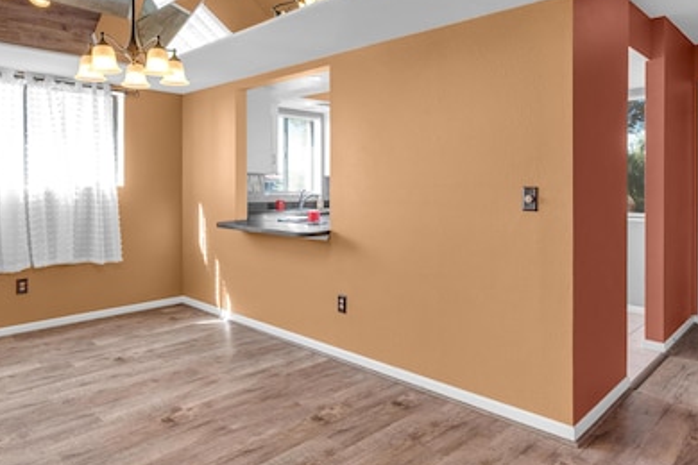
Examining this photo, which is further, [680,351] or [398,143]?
[680,351]

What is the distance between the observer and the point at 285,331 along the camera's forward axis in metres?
4.30

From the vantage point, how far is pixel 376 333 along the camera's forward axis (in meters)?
3.59

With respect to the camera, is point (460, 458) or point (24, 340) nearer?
point (460, 458)

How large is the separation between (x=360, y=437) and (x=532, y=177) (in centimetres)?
160

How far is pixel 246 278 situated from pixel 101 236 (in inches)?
55.2

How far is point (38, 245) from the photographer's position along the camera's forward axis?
4357mm

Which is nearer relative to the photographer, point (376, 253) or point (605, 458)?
point (605, 458)

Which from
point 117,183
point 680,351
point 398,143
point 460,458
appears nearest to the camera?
point 460,458

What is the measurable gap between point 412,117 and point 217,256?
8.51ft

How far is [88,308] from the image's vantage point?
4821 millimetres

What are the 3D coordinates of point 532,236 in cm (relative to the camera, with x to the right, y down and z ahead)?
(96, 1, 277)

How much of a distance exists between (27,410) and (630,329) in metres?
4.46

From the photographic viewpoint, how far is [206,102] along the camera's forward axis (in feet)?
16.3

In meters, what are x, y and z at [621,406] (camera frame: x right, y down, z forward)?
(1.56, 0.99, 3.13)

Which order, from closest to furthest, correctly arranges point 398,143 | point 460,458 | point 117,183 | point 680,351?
point 460,458
point 398,143
point 680,351
point 117,183

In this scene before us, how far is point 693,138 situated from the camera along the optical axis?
455cm

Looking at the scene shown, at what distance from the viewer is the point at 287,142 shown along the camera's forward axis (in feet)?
22.3

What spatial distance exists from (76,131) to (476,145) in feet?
11.6

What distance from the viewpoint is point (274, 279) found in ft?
14.3

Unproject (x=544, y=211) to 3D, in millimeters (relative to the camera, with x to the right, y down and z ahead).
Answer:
(1011, -115, 2715)

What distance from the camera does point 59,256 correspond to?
14.7 ft

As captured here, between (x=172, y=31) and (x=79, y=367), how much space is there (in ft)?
7.98
